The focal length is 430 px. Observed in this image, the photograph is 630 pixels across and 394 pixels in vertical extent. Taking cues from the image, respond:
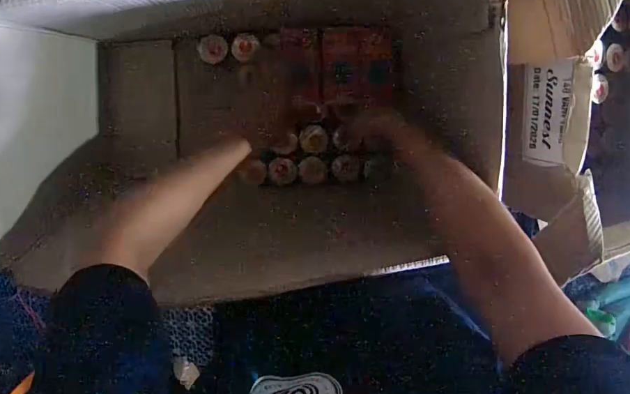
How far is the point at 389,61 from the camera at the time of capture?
581 millimetres

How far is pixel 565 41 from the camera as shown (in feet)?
1.345

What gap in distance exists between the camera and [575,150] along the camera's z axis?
0.446 metres

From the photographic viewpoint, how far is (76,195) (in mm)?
445
